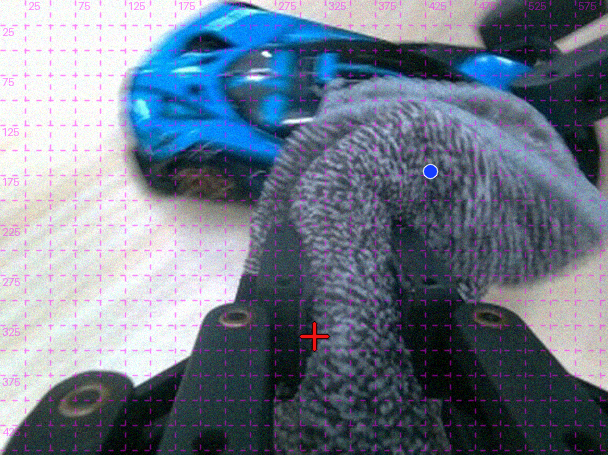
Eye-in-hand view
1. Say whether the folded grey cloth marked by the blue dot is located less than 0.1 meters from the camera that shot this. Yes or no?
yes
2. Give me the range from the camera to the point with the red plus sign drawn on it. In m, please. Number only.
0.074
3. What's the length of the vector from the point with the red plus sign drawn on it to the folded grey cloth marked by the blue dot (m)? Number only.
0.042
